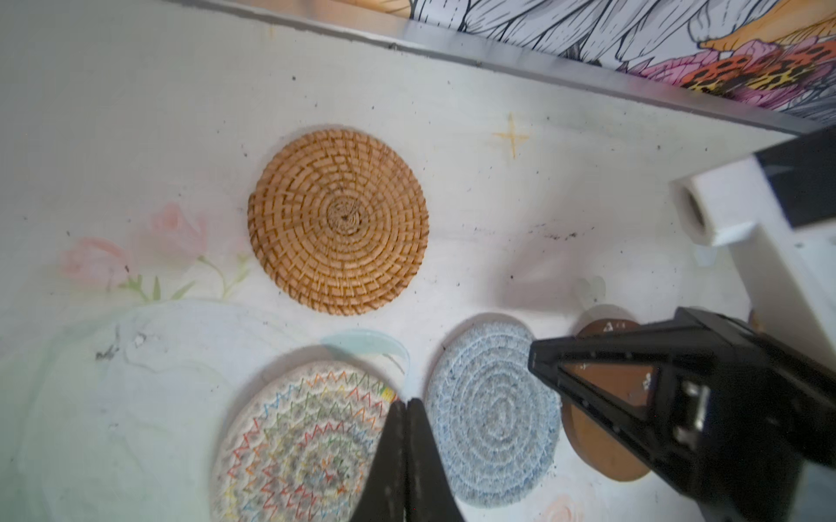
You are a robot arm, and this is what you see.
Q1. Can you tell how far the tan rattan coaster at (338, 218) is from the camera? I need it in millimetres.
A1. approx. 179 millimetres

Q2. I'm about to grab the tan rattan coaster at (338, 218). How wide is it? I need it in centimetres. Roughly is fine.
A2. approx. 11 centimetres

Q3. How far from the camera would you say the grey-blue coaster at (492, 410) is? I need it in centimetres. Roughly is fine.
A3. approx. 19 centimetres

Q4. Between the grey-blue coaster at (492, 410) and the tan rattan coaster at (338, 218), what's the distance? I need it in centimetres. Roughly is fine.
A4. approx. 15 centimetres

